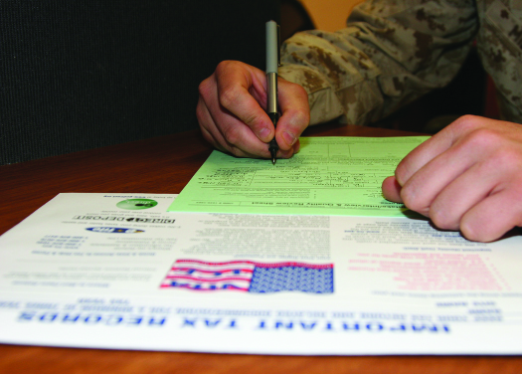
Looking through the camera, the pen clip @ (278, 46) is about 0.560 meters away.
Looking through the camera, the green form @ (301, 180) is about 0.465 meters away.
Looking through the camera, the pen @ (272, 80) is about 0.531 meters away.
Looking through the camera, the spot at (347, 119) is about 0.699 meters away.
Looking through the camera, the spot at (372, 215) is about 0.397 meters away.
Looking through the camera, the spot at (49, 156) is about 0.552 meters away.
